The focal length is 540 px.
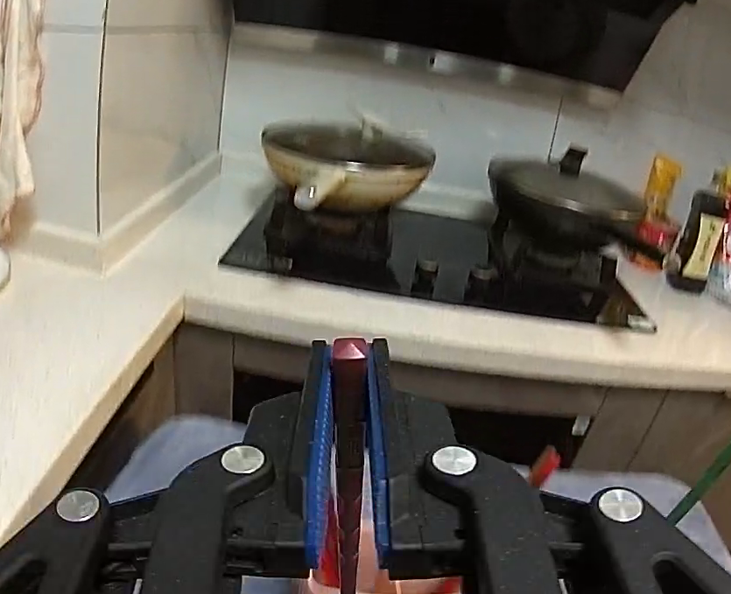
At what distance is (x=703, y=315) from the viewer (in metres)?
0.95

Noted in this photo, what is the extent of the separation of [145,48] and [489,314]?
0.68 meters

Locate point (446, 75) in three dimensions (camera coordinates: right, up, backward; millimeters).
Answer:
(186, 491, -1125)

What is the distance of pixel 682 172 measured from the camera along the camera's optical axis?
1.18 m

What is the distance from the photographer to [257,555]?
0.06 m

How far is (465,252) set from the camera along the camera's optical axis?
1.06 m

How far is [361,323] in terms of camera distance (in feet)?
2.48

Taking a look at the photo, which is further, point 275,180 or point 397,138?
point 275,180

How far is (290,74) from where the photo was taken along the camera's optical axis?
1.15m

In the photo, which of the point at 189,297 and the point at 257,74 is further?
the point at 257,74

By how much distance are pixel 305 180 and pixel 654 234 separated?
78.3cm

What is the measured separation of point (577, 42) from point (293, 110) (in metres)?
0.66

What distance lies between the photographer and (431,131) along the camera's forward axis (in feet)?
3.90

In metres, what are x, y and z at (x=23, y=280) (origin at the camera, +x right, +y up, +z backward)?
(-0.495, 0.007, -0.671)

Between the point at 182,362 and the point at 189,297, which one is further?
the point at 182,362

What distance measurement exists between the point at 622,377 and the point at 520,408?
16.9 centimetres

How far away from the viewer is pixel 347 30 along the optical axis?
102.2 cm

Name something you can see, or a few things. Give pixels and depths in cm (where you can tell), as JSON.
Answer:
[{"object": "white kitchen counter", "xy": [15, 347], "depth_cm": 54.6}, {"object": "dark red chopstick", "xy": [349, 522]}]
